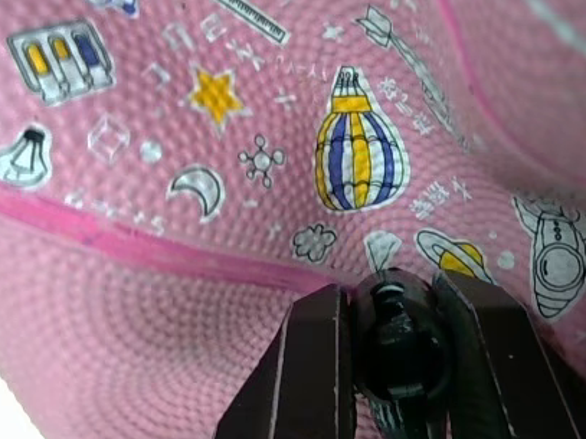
Determine the distance from the surface at (151, 292) to the surface at (539, 323).
Options: 2.4 inches | 1.6 inches | 3.5 inches | 1.1 inches
2.4 inches
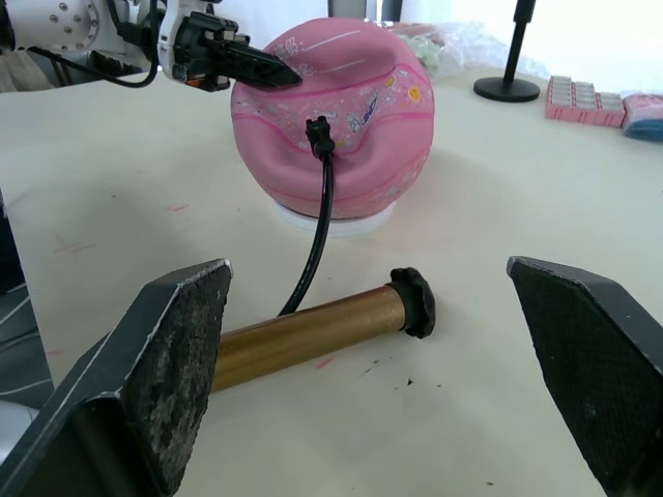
Determine the distance from the surface at (282, 142) to the surface at (419, 127).
Options: 8.7 inches | 12.5 inches | 6.0 inches | 4.2 inches
4.2 inches
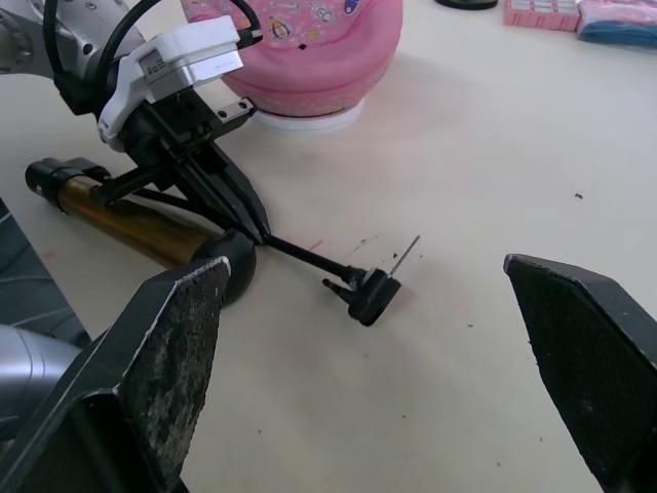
Determine the distance from the surface at (353, 156) to the surface at (178, 460).
Options: 11.0 inches | 23.6 inches
11.0 inches
